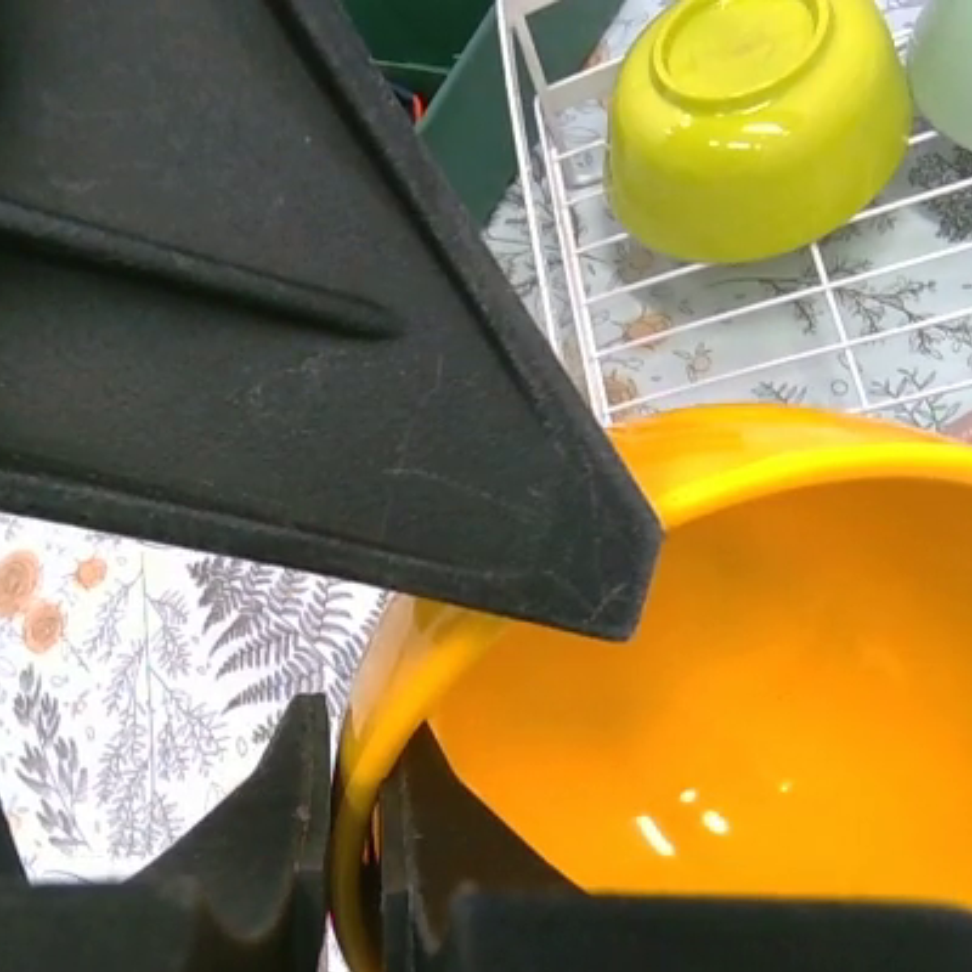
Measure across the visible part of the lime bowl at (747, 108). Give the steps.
Actual size ≈ 10.5 cm
Edges: (608, 132), (910, 132)
Size in pixels = 910 - 608 = 302 px
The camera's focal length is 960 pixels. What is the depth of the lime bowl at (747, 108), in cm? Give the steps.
Distance from the camera = focal length * actual size / size in pixels = 960 * 10.5 / 302 = 33.4 cm
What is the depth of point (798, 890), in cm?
16.3
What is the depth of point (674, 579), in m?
0.158
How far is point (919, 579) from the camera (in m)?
0.143
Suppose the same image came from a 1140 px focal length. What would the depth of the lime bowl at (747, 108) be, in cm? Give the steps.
Distance from the camera = focal length * actual size / size in pixels = 1140 * 10.5 / 302 = 39.6 cm
